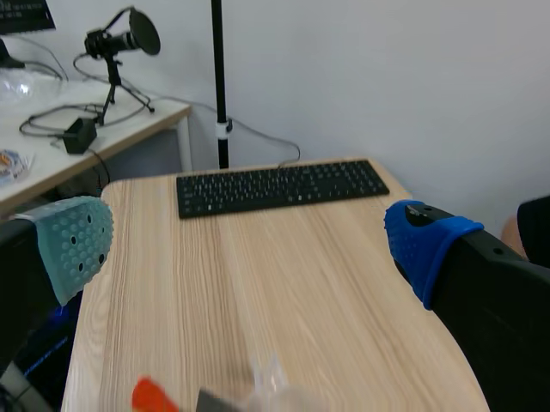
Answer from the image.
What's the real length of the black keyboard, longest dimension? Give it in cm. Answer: Best guess, 40.3cm.
